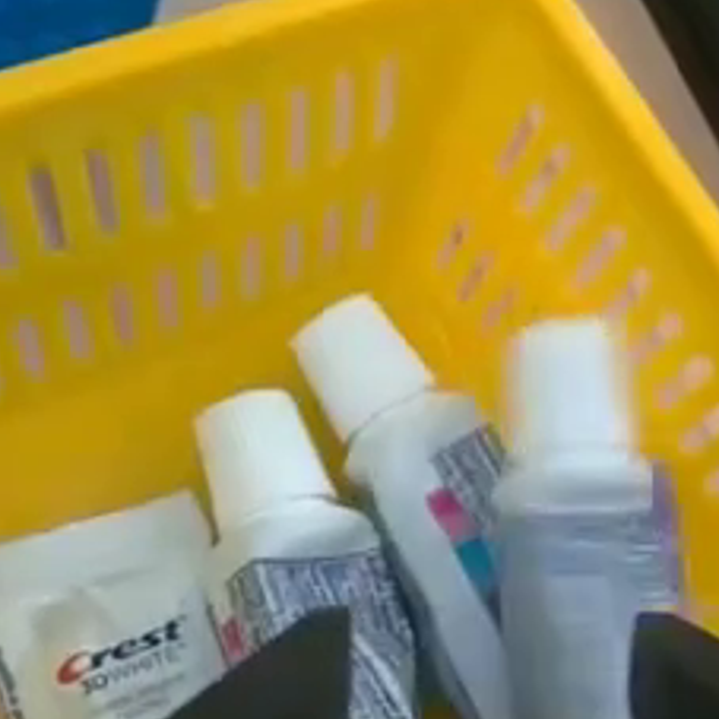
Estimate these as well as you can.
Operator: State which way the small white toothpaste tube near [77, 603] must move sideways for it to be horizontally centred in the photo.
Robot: right
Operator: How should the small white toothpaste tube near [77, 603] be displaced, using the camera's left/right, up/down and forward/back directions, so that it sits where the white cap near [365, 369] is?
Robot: right: 3.8 cm; up: 3.2 cm; forward: 1.3 cm
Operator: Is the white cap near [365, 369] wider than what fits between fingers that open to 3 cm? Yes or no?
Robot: no
